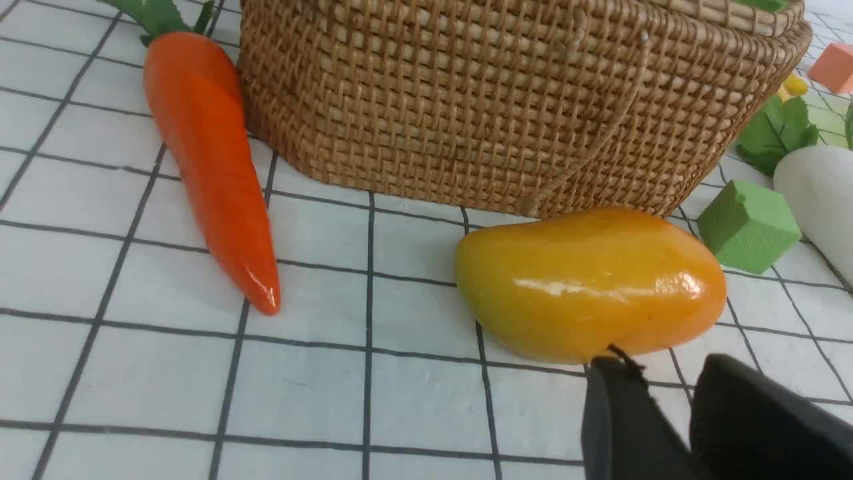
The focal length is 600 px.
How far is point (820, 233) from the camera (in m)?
0.387
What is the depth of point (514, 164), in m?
0.293
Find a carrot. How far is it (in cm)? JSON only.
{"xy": [213, 173], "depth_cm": 26.1}
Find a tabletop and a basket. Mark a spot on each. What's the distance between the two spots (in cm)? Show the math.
Tabletop: pixel (100, 267), depth ~ 23.7 cm
Basket: pixel (506, 100), depth ~ 26.5 cm
Difference in the image plane ~ 17.8 cm
Depth difference = 26.5 - 23.7 = 2.8 cm
Straight-line distance = sqrt(difference in the image plane**2 + depth difference**2) = sqrt(17.8**2 + 2.8**2) = 18.0 cm
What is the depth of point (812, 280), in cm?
38.0
